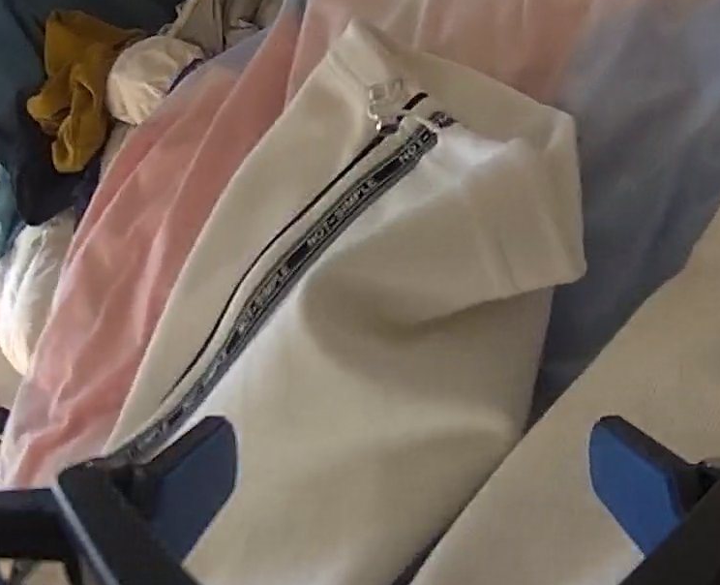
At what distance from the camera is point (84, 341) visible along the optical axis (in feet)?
1.55

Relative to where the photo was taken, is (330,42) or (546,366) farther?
(330,42)

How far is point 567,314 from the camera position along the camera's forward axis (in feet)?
0.76

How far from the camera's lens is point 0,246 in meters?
1.30

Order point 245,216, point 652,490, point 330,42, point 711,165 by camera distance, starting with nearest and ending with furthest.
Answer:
point 652,490, point 711,165, point 245,216, point 330,42

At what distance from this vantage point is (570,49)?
0.935ft

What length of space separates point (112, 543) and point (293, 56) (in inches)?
16.16

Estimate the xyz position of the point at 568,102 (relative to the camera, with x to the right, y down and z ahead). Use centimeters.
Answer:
(8.3, -7.6, 27.2)

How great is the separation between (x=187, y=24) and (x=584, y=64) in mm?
894

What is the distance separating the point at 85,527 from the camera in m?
0.08

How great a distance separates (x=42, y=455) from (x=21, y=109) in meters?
1.00

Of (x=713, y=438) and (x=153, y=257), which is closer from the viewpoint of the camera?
(x=713, y=438)

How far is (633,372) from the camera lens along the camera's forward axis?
17.2 cm

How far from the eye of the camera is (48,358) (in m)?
0.50

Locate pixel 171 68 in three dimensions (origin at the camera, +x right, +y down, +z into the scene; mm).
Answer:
(-276, -320, 985)

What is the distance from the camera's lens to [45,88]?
1.12 meters

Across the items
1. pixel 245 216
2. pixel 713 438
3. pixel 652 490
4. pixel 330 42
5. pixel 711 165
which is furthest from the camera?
pixel 330 42

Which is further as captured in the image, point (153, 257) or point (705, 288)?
point (153, 257)

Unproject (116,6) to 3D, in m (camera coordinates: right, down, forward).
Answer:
(-0.522, -0.594, 1.376)

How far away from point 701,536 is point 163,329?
0.33m

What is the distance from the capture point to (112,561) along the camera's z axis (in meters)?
0.07

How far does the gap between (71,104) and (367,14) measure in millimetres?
876

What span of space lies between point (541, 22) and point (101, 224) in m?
0.33
